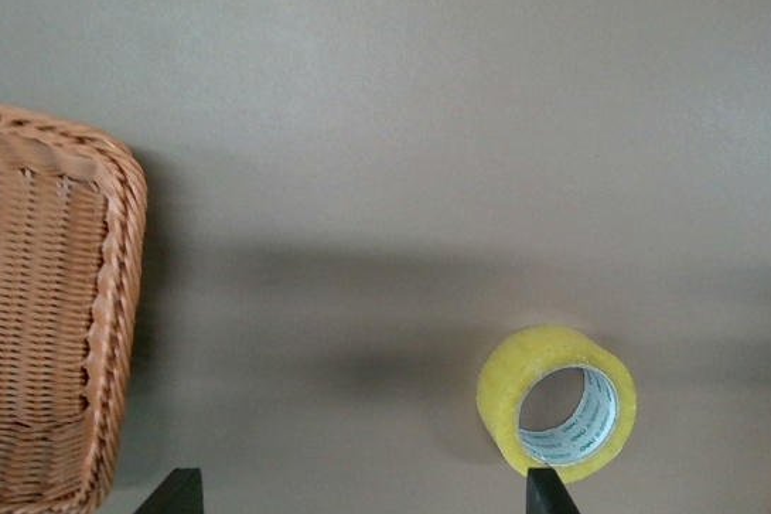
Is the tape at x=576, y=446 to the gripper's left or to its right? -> right
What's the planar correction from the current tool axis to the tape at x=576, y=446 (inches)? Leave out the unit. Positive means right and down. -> [5.6, 3.5]
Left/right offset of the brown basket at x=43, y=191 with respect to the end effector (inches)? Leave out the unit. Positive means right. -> -8.5
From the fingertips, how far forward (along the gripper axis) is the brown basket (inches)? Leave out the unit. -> 7.4
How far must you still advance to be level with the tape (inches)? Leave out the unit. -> 9.4
